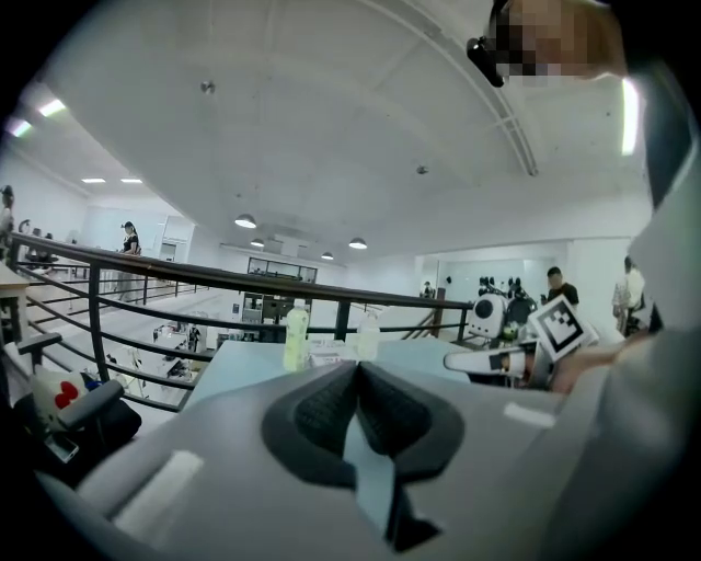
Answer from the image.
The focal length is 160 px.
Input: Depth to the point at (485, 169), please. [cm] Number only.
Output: 242.8
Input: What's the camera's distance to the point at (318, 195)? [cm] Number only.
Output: 439.6
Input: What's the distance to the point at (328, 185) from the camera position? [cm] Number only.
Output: 396.6
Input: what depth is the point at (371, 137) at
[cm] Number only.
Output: 240.1
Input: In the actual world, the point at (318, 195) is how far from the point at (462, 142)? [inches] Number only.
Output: 147.7
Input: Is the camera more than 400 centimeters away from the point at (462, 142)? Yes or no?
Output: no
